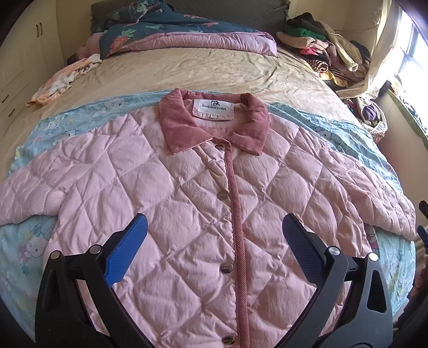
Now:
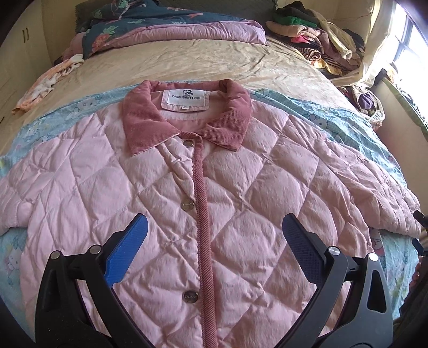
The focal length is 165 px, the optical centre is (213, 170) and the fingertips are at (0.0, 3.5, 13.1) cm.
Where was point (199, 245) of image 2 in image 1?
[233, 226]
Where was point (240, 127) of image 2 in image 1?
[261, 136]
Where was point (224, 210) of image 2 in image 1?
[251, 200]
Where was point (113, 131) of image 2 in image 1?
[152, 132]
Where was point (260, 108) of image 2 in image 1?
[276, 120]
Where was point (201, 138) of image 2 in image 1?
[230, 143]
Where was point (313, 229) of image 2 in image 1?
[318, 219]
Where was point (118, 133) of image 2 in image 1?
[156, 134]
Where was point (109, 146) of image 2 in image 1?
[148, 145]
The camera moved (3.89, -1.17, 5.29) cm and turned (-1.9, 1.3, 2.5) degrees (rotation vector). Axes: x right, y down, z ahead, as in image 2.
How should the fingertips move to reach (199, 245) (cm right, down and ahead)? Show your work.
Match in image 1: (233, 226)
Lens distortion: too large to triangulate
Depth: about 15.5 cm
Right of the camera: about -1.4 cm
Down from the camera: about 7.6 cm
Offset = (right, down, depth) - fingertips = (-1.4, 7.6, 15.5) - (0.0, 3.5, 13.1) = (-1.4, 4.1, 2.4) cm
If I closed now, would that point be between the fingertips? no
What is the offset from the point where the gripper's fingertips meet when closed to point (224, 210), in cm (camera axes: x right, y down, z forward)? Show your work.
Match in image 1: (251, 200)
Lens distortion: small
With the camera's turn undone = (251, 200) rotated by (1.9, -1.3, -2.5) degrees = (248, 193)
Parallax in x = 248 - 224 = 24 px
Pixels from centre = 248 - 213 = 35 px
Depth = (focal length * move right - pixels from centre * move ahead) / parallax = (165 * 3.89 - 35 * 5.29) / 24 = (641.85 - 185.15) / 24 = 456.7 / 24 = 19.0 cm
Right of the camera: about 1.2 cm
Down from the camera: about 4.8 cm
Offset = (right, down, depth) - fingertips = (1.2, 4.8, 19.0) - (0.0, 3.5, 13.1) = (1.2, 1.3, 5.9) cm
If I closed now, would that point be between the fingertips? no
